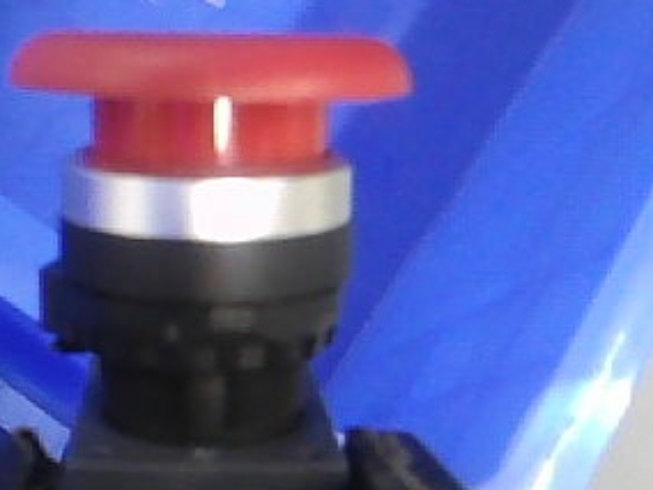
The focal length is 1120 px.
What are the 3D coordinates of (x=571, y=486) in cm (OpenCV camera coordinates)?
(4.5, 4.5, 21.5)

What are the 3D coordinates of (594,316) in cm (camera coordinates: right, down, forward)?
(5.2, 1.4, 22.8)

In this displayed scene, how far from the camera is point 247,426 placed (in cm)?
11.2

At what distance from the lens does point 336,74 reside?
104mm

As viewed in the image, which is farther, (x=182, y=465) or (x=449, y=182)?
(x=449, y=182)

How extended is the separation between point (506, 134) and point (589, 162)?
10.9 cm

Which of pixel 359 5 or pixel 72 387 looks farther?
pixel 359 5

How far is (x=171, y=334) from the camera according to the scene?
105mm

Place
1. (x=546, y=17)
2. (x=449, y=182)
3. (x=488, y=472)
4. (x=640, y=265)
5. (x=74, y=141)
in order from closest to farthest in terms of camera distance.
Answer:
(x=488, y=472)
(x=640, y=265)
(x=74, y=141)
(x=449, y=182)
(x=546, y=17)

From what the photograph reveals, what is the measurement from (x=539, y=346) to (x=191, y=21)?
0.693 ft

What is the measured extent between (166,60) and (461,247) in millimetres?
259

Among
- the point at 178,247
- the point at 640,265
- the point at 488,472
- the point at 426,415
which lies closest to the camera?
the point at 178,247

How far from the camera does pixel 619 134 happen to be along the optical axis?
0.29 metres

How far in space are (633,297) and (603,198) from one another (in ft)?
0.13

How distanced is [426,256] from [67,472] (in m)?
0.29

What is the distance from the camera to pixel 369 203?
1.319 ft

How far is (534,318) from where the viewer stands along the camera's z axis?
25.1 centimetres

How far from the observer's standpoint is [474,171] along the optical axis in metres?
0.41

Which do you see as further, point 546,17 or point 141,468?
point 546,17

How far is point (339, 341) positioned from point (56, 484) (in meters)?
0.28

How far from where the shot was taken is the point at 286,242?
0.10m

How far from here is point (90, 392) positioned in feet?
0.39

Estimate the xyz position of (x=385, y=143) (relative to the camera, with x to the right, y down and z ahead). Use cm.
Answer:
(2.1, -3.6, 41.1)
